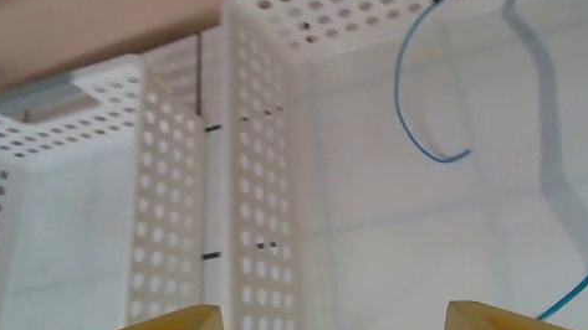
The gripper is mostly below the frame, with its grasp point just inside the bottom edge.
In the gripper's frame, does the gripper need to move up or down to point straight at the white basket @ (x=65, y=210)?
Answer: down
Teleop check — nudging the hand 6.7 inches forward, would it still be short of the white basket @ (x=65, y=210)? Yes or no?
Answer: yes
